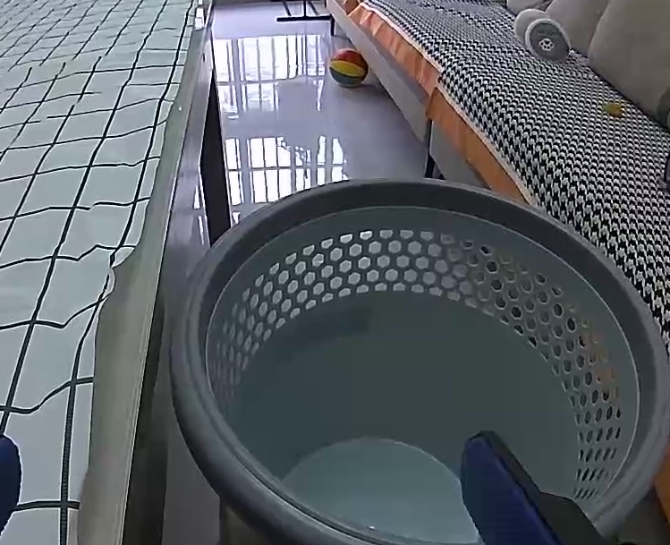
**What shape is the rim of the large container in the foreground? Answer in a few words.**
Round

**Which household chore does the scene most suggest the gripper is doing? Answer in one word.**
Tidying

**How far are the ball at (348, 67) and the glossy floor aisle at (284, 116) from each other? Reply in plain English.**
distance from the ball at (348, 67) to the glossy floor aisle at (284, 116) is roughly 0.418 meters

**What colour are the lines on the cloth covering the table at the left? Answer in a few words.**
Black or dark grey

